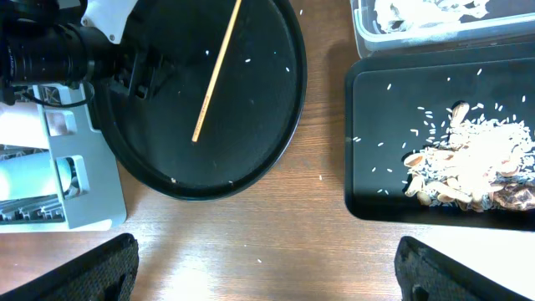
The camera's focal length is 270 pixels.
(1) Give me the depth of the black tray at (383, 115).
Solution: Depth: 13.3 in.
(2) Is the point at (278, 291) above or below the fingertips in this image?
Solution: In the image, the point at (278, 291) is below the fingertips.
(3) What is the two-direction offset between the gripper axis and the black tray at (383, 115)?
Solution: It's 5.8 in right and 1.2 in down.
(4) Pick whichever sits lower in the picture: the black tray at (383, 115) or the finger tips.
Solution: The finger tips are lower in the picture.
